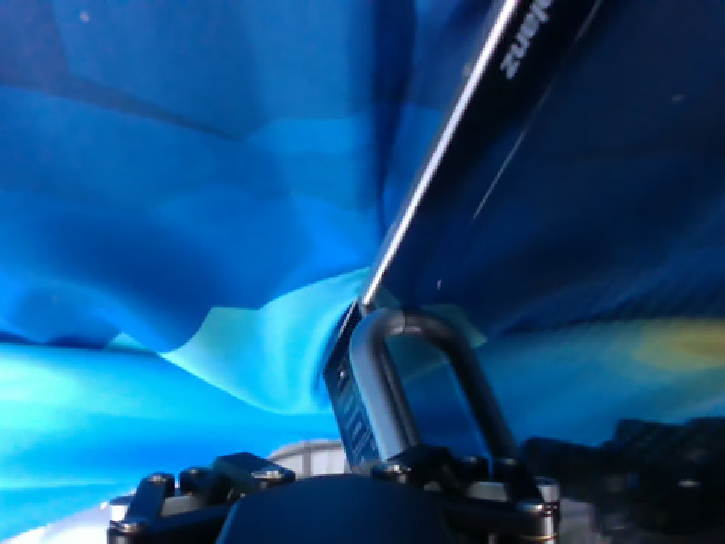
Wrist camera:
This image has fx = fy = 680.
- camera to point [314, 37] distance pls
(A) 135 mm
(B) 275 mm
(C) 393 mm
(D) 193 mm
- B
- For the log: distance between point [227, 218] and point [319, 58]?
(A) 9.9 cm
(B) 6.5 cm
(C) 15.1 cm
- A
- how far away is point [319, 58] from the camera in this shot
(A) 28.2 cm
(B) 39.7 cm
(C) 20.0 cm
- A
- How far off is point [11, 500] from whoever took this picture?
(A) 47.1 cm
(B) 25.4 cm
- A
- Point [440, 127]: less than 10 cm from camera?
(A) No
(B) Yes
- A
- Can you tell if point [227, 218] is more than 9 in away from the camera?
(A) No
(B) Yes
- B
